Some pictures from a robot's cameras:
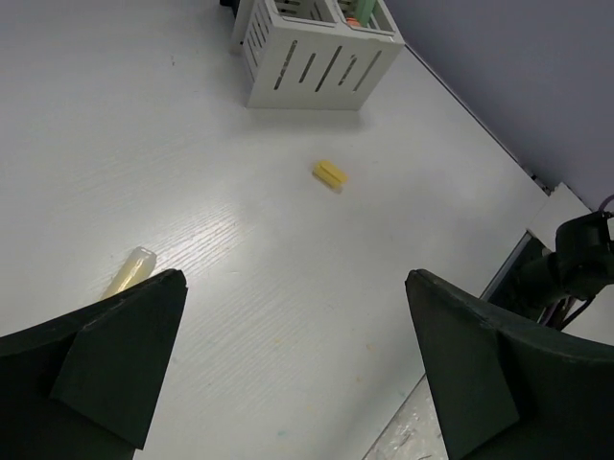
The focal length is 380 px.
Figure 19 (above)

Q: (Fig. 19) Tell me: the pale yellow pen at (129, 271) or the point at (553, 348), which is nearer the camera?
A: The point at (553, 348).
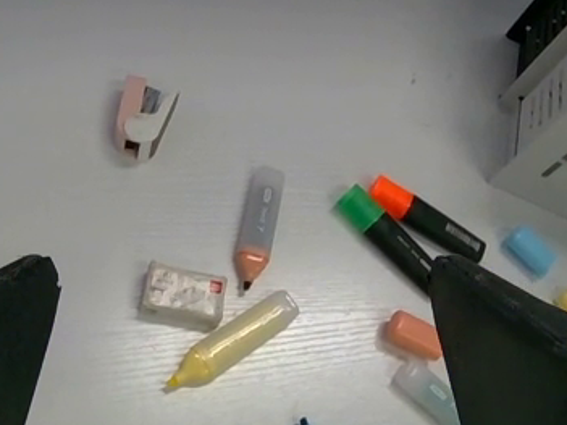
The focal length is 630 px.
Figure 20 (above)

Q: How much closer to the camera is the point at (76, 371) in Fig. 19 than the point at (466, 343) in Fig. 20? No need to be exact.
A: 5 centimetres.
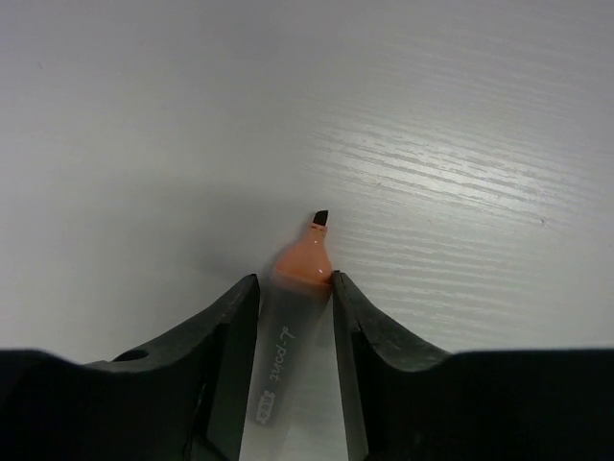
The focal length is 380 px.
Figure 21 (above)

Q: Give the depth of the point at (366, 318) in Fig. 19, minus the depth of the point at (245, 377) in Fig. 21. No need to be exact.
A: 33 centimetres.
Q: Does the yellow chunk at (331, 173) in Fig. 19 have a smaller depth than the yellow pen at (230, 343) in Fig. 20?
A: No.
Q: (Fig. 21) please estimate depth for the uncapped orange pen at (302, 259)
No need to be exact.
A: 14 centimetres.
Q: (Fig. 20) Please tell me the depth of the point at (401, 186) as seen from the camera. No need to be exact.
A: 53 centimetres.
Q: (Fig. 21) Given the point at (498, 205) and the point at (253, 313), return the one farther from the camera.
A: The point at (498, 205).
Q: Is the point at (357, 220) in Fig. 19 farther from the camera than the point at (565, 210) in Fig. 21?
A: Yes.
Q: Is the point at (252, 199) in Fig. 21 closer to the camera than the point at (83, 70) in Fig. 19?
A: Yes.
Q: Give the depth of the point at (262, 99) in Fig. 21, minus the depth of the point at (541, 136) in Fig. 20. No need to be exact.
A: -36 centimetres.
